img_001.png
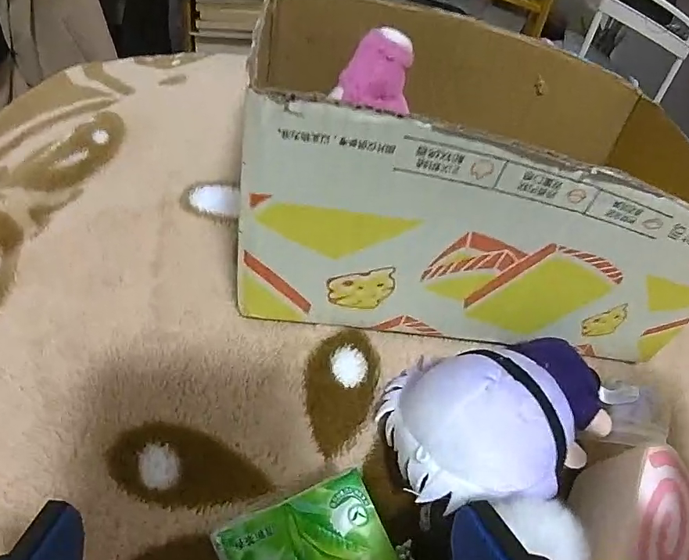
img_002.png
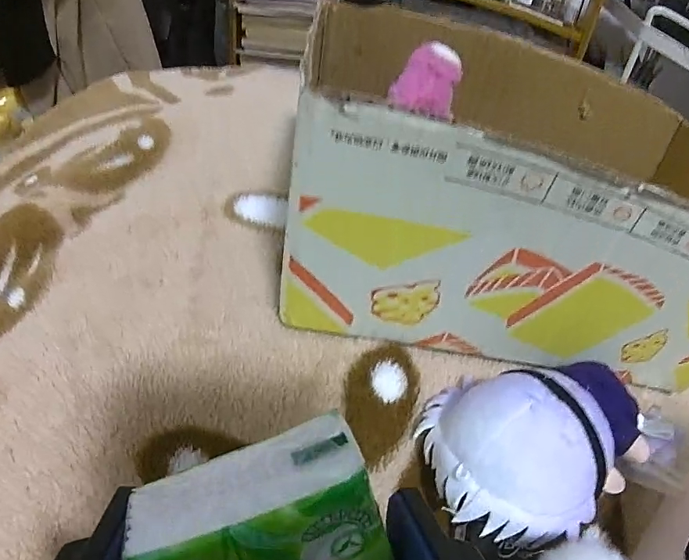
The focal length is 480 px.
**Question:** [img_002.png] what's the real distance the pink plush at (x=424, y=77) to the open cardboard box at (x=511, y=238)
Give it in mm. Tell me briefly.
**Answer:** Just about 93 millimeters.

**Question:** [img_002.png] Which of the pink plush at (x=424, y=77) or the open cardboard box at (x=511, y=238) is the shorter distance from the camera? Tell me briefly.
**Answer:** Looks like the open cardboard box.

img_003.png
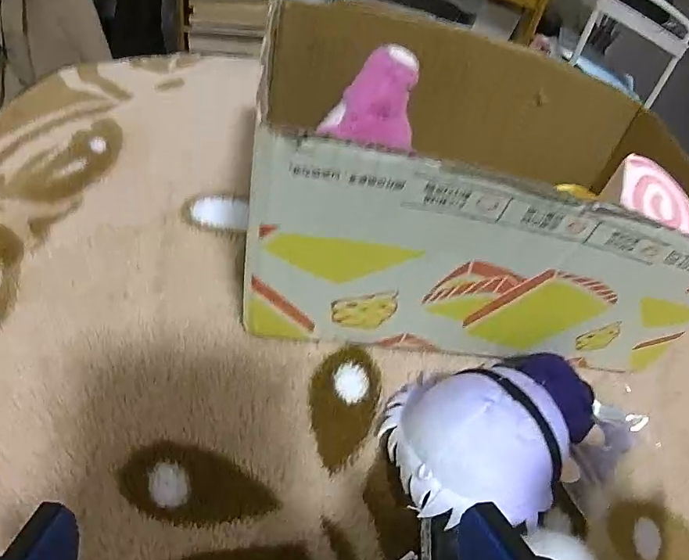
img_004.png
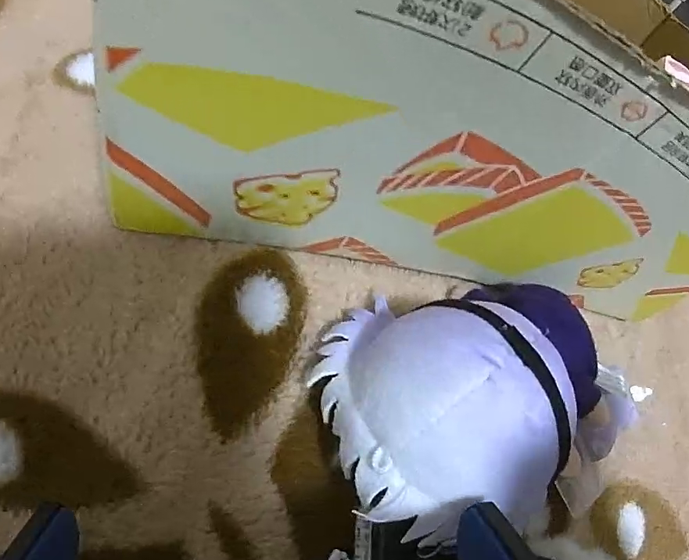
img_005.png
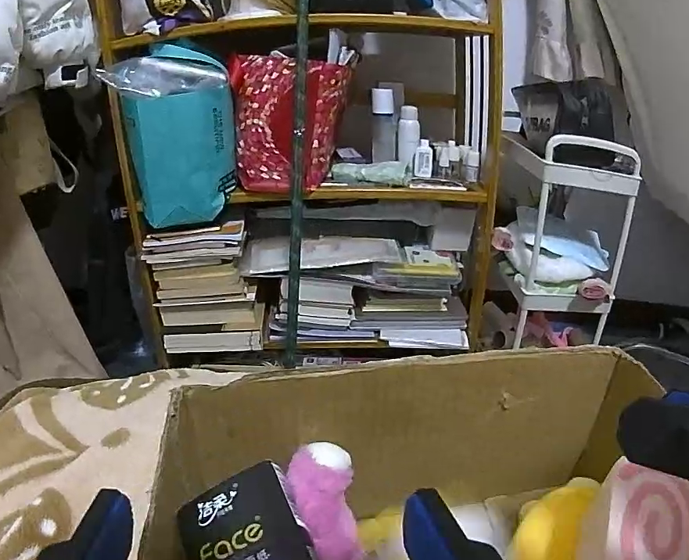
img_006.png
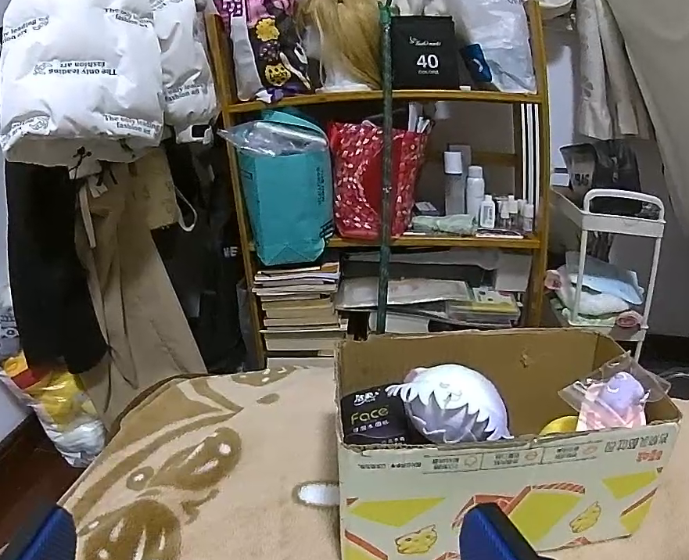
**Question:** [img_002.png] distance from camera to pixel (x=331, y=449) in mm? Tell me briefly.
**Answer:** Somewhere near 93 millimeters.

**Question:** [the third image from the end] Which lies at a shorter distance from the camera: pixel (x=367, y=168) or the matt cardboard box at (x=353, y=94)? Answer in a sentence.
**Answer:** Pretty sure it's the matt cardboard box at (x=353, y=94).

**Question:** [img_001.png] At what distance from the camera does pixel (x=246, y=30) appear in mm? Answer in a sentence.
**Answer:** It's roughly 865 millimeters from the lens.

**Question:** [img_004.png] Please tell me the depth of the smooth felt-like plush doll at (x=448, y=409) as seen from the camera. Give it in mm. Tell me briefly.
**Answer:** Close to 109 millimeters.

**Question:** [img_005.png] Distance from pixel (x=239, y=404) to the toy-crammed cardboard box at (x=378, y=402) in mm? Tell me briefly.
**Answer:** Around 66 millimeters.

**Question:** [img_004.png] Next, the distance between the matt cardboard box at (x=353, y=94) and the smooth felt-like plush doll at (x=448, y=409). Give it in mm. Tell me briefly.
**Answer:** roughly 73 millimeters

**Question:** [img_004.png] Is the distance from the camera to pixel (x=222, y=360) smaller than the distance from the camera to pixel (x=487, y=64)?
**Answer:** no

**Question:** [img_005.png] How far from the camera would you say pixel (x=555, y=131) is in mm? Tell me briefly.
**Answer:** Roughly 735 millimeters.

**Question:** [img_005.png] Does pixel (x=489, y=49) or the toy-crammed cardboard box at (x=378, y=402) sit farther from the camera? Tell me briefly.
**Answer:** Farther: pixel (x=489, y=49)

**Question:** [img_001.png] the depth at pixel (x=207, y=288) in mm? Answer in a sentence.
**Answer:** It's 220 millimeters away.

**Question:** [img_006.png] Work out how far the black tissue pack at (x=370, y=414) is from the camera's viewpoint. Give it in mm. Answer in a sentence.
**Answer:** It's about 318 millimeters away.

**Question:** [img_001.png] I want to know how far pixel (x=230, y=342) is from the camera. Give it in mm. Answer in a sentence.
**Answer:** Its depth is about 204 millimeters.

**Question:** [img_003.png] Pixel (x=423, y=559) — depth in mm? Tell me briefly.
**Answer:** Depth: 170 millimeters.

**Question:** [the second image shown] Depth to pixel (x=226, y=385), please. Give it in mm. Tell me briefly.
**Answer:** 189 millimeters from the camera.

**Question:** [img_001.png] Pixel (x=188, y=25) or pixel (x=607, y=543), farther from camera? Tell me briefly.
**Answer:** Pixel (x=188, y=25).

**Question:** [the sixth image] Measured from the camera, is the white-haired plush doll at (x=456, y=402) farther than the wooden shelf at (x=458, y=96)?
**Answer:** no

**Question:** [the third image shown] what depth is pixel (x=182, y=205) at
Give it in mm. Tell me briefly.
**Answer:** Somewhere near 261 millimeters.

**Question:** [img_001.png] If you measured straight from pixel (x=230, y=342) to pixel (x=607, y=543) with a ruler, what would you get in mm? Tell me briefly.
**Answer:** Around 176 millimeters, point to point.

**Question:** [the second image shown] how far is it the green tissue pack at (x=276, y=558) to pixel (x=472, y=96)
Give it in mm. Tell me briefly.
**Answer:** Straight line: 266 millimeters.

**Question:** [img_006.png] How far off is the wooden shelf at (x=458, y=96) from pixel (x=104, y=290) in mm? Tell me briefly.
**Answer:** roughly 872 millimeters

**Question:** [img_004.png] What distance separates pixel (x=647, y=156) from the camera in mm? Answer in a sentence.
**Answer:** I'd estimate 109 millimeters.

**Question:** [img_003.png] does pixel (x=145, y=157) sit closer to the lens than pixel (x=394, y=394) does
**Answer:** no

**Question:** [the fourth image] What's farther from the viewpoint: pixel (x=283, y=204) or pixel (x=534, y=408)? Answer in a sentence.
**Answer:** Pixel (x=283, y=204) is further away.

